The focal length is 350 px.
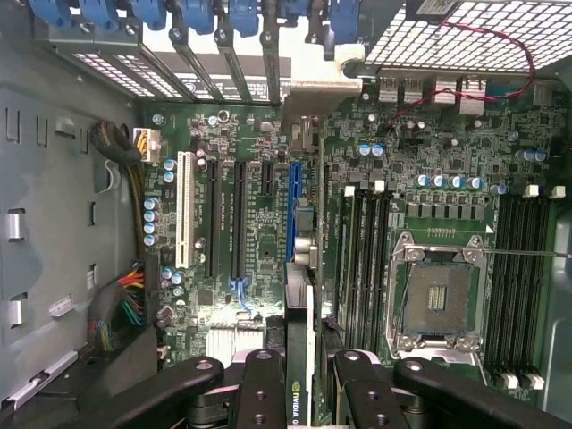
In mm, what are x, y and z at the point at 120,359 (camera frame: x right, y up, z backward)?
(-97, -83, -205)

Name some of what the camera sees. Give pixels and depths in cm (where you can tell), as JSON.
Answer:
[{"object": "gpu", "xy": [302, 267]}, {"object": "motherboard", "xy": [240, 214], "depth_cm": 27.0}]

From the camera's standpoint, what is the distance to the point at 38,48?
15.9cm

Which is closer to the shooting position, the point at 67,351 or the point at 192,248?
the point at 67,351

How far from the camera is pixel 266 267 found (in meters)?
0.27

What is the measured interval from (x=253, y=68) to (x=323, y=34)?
0.05 metres

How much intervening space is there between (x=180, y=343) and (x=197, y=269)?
0.205ft

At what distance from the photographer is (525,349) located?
278 mm

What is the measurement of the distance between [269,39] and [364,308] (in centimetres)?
20.4

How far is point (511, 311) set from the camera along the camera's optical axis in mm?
278

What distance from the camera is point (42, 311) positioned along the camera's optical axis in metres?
0.17

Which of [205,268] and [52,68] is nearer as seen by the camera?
[52,68]

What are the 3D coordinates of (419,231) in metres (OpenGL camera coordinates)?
(0.104, -0.010, -0.272)

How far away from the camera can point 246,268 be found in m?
0.27

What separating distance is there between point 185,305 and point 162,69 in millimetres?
172

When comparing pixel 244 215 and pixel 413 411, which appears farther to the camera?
pixel 244 215

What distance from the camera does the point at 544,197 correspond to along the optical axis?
0.847ft

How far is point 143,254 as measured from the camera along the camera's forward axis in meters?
0.27
